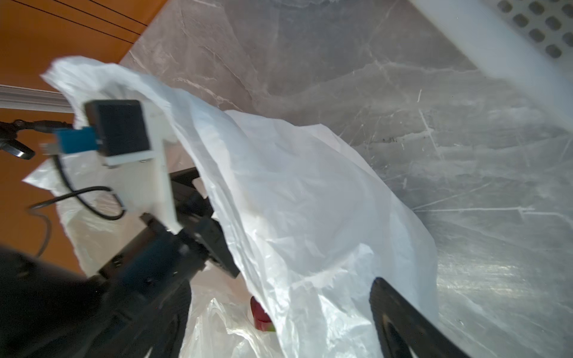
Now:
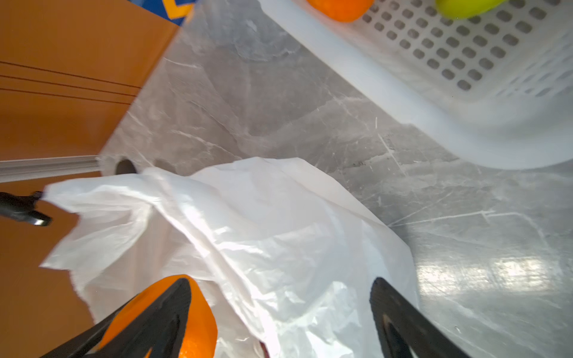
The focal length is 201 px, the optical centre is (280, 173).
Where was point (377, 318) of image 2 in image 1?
on the gripper
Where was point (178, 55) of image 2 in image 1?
out of view
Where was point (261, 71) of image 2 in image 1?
[293, 20]
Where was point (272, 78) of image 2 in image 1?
[304, 29]
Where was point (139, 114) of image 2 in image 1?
[142, 55]
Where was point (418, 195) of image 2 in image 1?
[450, 182]
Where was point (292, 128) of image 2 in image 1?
[318, 90]
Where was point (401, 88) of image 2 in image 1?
[503, 31]
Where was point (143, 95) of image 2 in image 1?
[149, 33]
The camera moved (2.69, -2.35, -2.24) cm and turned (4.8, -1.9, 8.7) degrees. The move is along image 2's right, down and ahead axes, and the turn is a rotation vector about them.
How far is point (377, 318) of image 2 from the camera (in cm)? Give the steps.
Match in image 1: it moves with the camera, so can't triangulate
Depth by eye ≈ 8.9 cm
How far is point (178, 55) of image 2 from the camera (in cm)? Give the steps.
Match in image 1: out of view, so can't triangulate
Depth by eye ≈ 38.5 cm
